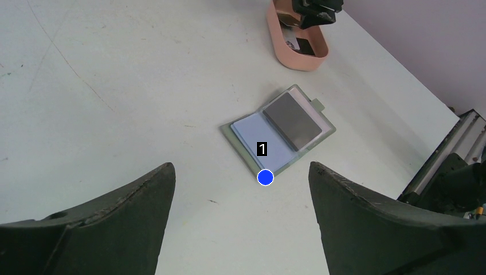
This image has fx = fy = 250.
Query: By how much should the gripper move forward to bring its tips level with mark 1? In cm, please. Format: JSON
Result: {"result_cm": 9.6}
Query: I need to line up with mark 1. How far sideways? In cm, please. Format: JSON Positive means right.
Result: {"right_cm": 3.1}
